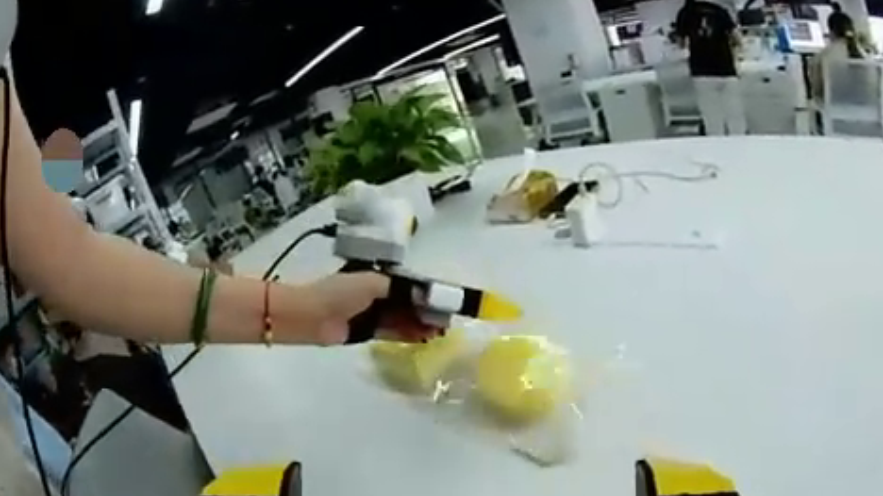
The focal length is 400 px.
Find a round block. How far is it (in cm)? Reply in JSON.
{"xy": [521, 378], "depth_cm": 33.0}
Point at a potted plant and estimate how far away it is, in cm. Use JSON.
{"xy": [389, 144], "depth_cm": 82.6}
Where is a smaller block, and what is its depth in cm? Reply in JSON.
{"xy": [412, 359], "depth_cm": 40.7}
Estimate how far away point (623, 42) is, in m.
4.652
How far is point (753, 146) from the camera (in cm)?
70.8
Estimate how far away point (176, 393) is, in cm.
63.5
